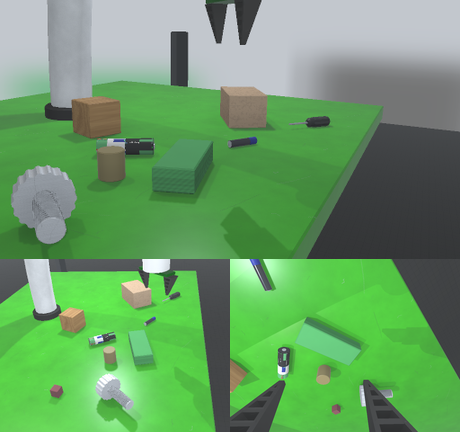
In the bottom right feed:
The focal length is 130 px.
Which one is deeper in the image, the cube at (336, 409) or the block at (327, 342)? cube
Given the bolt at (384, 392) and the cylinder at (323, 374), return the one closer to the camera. cylinder
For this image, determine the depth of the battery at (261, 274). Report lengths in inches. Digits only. 6.8
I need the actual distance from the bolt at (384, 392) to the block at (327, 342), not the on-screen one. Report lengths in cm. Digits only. 19.2
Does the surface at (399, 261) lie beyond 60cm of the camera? yes
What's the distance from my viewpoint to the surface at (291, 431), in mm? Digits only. 445
